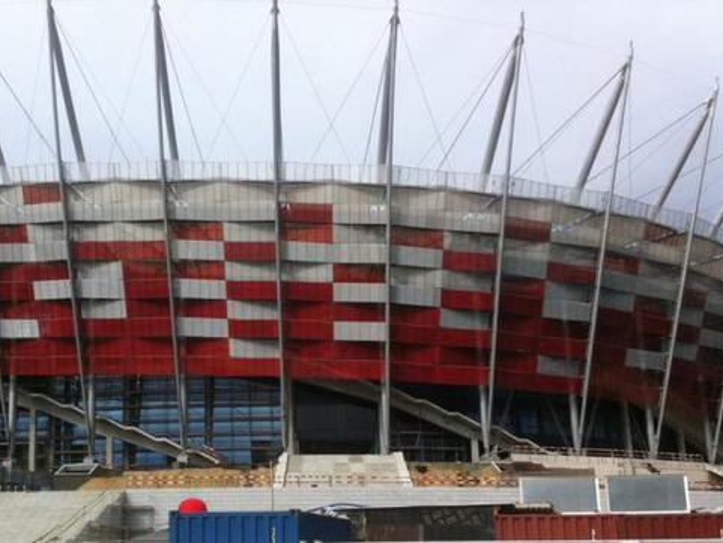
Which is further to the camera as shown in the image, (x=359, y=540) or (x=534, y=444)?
(x=534, y=444)

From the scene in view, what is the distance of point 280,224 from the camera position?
212ft

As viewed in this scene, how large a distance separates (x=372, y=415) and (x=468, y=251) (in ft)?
39.1

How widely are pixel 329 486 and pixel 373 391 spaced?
50.5ft

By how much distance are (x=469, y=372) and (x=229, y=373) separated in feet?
47.3

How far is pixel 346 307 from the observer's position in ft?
215

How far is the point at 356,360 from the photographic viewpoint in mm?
65730

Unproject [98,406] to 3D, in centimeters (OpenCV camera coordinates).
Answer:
(-1635, 841, 6796)

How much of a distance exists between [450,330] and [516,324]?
414cm

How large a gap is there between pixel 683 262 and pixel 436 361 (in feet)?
56.0

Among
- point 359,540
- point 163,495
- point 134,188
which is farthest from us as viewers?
point 134,188

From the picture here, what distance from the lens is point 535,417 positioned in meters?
72.2

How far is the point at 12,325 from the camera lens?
65213 mm

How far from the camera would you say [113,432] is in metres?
66.4

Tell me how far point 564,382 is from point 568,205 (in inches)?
430

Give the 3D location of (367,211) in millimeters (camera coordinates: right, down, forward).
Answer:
(350, -3541, 65004)

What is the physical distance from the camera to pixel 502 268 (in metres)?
66.1

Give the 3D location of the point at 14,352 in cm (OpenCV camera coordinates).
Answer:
(-2081, 487, 6534)

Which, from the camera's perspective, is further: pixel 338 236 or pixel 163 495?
pixel 338 236

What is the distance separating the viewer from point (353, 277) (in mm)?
65410

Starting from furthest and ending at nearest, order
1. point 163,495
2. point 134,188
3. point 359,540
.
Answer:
1. point 134,188
2. point 163,495
3. point 359,540

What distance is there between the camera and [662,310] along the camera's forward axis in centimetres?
7089
